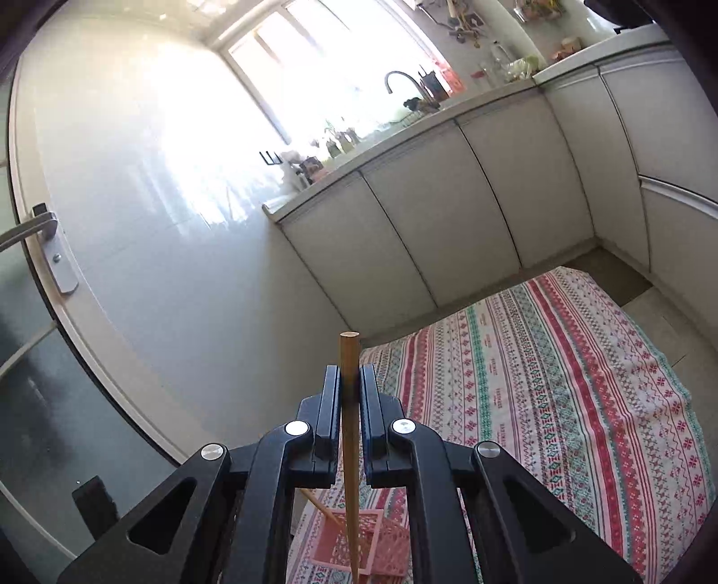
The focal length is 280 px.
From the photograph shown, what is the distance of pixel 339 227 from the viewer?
1.052 metres

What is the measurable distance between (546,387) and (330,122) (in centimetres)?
164.7

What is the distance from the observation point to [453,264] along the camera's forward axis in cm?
102.6

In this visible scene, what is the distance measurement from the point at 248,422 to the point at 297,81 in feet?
6.012

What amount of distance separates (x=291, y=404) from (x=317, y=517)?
447 millimetres

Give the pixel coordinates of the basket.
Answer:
(359, 548)

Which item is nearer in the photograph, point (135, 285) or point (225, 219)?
point (135, 285)

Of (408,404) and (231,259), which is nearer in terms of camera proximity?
(408,404)

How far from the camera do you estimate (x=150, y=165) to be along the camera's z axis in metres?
0.591

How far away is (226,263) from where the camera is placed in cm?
77.4

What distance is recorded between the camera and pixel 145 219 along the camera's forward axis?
1.784 ft

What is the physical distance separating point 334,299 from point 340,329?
0.134 m

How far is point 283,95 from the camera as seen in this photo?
1.362 m

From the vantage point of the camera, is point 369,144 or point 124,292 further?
point 369,144

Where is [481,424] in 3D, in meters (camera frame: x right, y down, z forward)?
(0.199, 0.184, 0.356)

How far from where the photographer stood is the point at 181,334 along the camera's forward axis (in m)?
0.551

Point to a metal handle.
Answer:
(45, 242)

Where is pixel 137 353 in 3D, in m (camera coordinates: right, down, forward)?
(-0.436, 0.102, 0.432)

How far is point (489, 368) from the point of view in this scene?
43.5 centimetres
